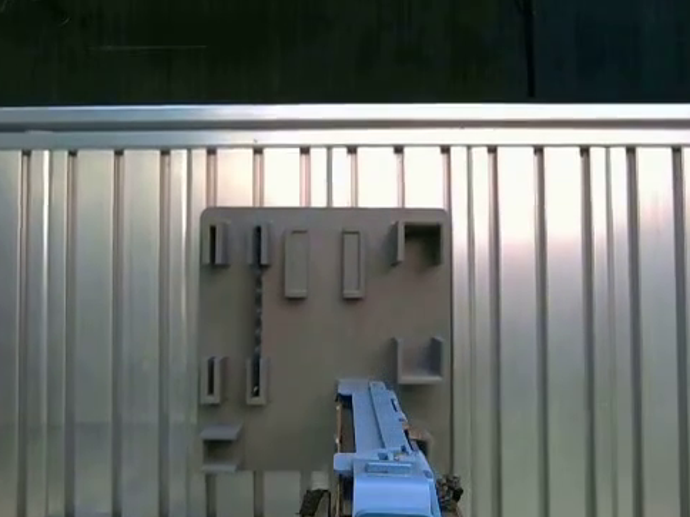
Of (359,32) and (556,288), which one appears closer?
(556,288)

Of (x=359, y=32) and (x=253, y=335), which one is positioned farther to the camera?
(x=359, y=32)

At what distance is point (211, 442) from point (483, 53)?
1161 millimetres

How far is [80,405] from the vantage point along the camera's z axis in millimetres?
463

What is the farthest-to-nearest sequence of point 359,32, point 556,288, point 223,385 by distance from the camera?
1. point 359,32
2. point 556,288
3. point 223,385

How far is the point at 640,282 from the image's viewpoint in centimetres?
47.6

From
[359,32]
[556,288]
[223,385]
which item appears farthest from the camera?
[359,32]

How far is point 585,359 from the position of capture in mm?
471

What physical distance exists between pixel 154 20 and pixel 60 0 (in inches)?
8.86

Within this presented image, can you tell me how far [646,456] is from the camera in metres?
0.466

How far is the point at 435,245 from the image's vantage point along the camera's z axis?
0.467 meters

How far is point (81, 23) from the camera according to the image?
4.322ft

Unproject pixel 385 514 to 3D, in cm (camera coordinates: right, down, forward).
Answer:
(0.9, 5.7, 12.3)

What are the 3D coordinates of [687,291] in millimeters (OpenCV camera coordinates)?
(291, 28, 475)

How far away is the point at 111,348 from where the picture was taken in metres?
0.466

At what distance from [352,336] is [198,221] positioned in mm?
160

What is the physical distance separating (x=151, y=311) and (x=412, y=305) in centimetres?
21.7

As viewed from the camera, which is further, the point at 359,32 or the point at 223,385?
the point at 359,32

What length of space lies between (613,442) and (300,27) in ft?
3.751

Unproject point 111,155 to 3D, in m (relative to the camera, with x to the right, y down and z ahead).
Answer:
(-0.196, -0.086, 0.477)

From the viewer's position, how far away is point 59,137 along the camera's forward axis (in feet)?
1.567

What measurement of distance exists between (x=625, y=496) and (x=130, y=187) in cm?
49.0

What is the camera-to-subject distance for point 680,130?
1.591ft
